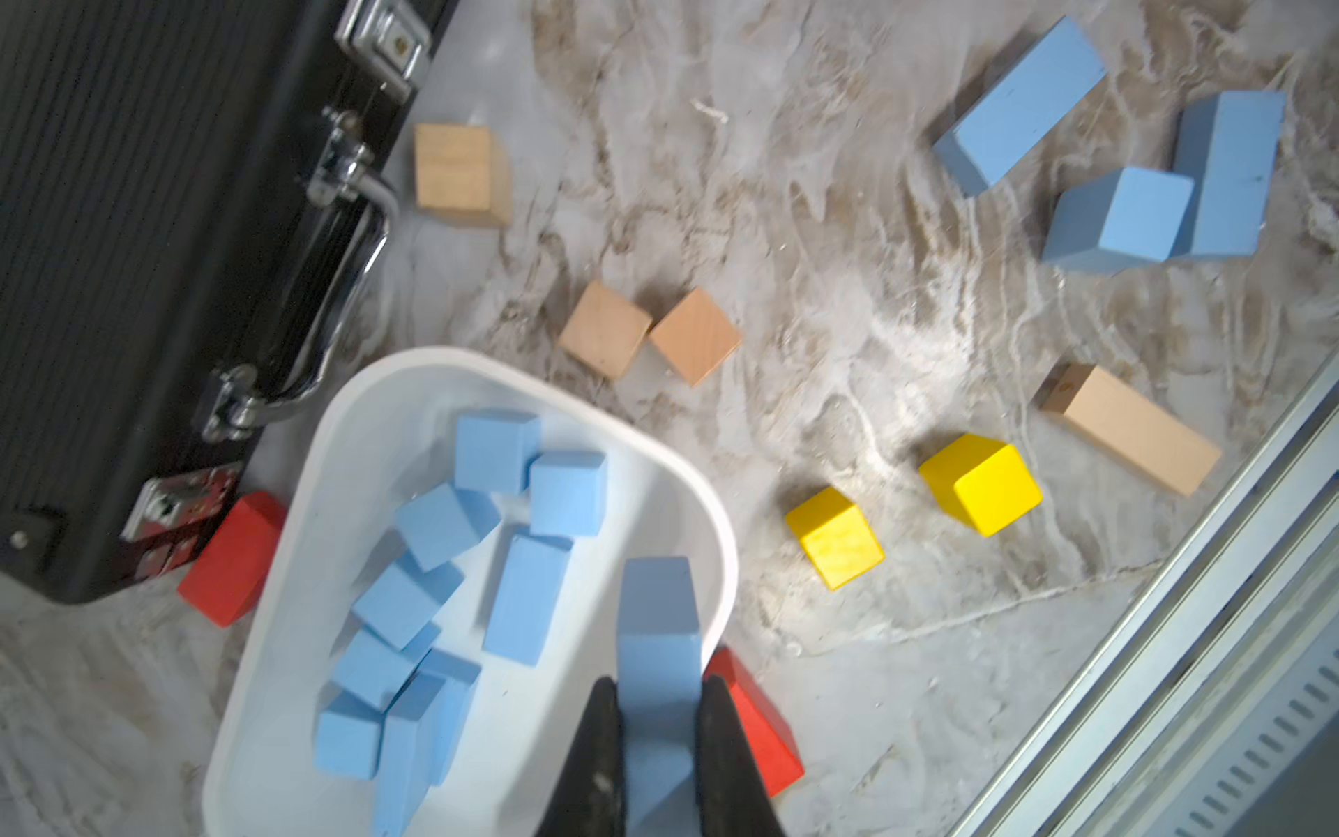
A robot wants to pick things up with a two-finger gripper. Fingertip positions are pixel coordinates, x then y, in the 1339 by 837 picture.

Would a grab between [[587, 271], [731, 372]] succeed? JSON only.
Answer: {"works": true}

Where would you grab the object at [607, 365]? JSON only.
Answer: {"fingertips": [[567, 296], [743, 359]]}

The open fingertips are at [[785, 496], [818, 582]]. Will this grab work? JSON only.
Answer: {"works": true}

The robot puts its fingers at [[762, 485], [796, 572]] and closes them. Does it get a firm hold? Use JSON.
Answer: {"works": false, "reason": "blocked"}

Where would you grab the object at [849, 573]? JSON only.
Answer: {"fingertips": [[780, 557], [872, 500]]}

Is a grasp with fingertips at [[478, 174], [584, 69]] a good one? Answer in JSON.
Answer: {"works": false, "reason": "finger_hits_object"}

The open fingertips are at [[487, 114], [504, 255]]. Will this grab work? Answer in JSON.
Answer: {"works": true}

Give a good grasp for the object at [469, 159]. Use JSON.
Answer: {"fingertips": [[475, 275], [476, 96]]}

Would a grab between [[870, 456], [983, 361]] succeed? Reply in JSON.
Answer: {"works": false, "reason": "misses"}

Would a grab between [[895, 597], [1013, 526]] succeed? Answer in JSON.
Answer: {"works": false, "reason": "misses"}

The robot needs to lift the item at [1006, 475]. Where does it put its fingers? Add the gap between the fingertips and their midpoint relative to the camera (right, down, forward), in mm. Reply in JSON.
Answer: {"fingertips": [[906, 518], [1025, 437]], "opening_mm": 65, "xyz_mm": [146, 21, 227]}

